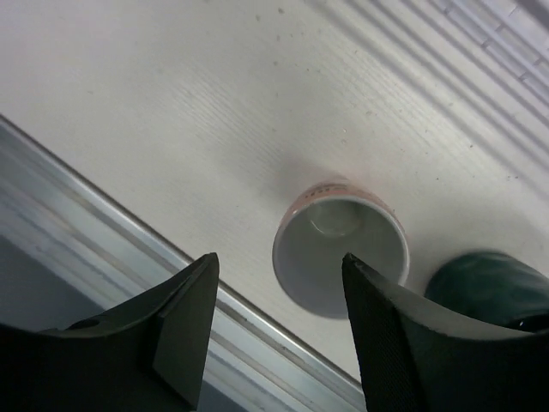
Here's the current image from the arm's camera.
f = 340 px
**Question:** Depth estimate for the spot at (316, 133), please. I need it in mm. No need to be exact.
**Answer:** 234 millimetres

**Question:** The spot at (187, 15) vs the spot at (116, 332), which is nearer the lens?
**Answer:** the spot at (116, 332)

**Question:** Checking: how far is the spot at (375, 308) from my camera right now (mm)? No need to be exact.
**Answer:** 103 millimetres

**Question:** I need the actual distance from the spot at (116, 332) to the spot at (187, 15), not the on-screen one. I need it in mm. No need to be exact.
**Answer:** 221 millimetres

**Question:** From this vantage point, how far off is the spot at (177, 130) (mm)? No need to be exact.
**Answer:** 245 millimetres

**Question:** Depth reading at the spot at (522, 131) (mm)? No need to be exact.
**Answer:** 218 millimetres

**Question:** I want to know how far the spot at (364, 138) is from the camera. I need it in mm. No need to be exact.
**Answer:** 231 millimetres

